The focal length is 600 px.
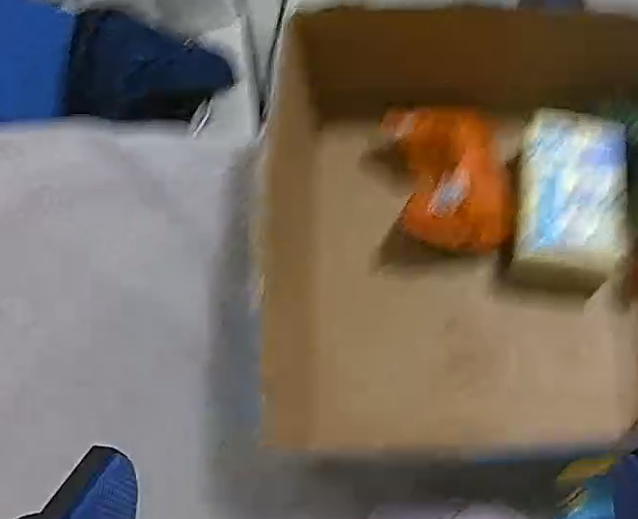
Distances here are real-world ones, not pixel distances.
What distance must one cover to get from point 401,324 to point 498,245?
8.3 cm

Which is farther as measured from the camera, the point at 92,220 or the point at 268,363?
the point at 92,220

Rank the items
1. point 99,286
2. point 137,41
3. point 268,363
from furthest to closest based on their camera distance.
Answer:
point 137,41 → point 99,286 → point 268,363

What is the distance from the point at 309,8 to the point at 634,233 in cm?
25.6

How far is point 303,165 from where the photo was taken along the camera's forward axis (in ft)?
1.214

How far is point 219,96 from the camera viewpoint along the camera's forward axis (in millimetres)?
865

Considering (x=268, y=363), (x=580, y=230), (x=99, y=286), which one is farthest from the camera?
(x=99, y=286)

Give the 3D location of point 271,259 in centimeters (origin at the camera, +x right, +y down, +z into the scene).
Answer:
(-2.4, 0.0, 29.6)

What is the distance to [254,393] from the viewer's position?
35.7 cm

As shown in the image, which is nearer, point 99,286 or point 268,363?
point 268,363

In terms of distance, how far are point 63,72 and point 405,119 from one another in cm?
62.3

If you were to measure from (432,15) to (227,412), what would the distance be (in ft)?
0.908

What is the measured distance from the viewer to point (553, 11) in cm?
32.5

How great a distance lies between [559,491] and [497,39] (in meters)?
0.286

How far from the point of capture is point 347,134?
420 mm

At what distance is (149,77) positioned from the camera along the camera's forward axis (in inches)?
31.73

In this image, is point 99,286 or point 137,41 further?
point 137,41

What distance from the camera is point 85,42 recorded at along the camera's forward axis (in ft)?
2.644

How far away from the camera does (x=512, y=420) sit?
0.330 meters

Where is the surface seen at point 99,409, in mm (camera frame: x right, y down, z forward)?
(-146, 97, 362)

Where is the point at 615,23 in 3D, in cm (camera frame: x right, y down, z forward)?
(18.7, -15.4, 32.4)

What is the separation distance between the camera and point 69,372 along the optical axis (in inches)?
14.75

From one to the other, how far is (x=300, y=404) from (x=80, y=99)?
0.668m
